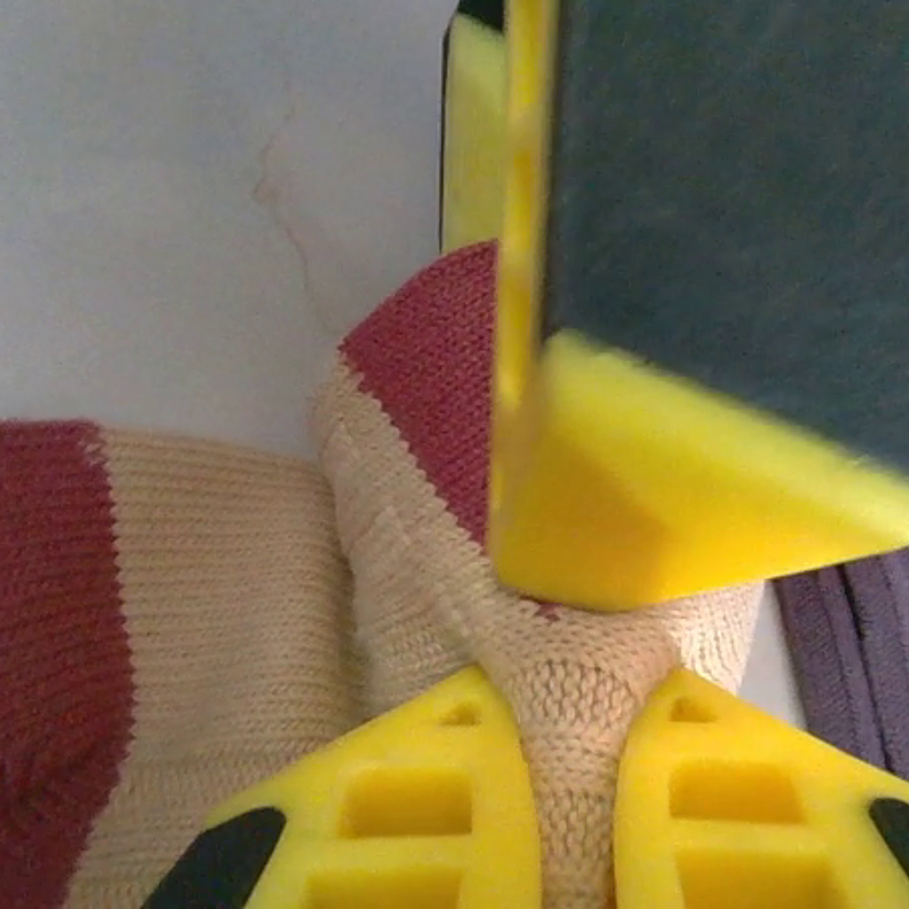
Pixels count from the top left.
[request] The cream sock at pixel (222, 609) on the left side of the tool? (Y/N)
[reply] Y
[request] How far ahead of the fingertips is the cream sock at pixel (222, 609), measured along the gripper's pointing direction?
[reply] roughly 1.1 cm
